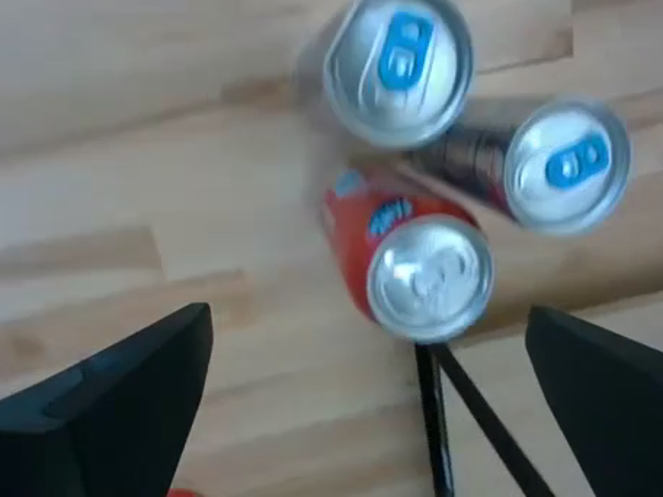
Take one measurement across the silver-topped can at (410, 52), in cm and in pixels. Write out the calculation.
Physical span ≈ 5.5 cm
Opposite edges: (338, 125), (456, 7)
Apparent span = √((456 - 338)² + (125 - 7)²) = 167 px
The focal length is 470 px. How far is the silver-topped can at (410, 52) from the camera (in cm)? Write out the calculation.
Distance = focal length · physical span / apparent span = 470 · 5.5 / 167 = 15.5 cm
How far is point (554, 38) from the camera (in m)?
0.293
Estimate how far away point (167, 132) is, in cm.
28.3
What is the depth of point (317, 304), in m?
0.327
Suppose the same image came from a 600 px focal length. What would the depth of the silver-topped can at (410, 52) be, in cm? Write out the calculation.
Distance = focal length · physical span / apparent span = 600 · 5.5 / 167 = 19.8 cm
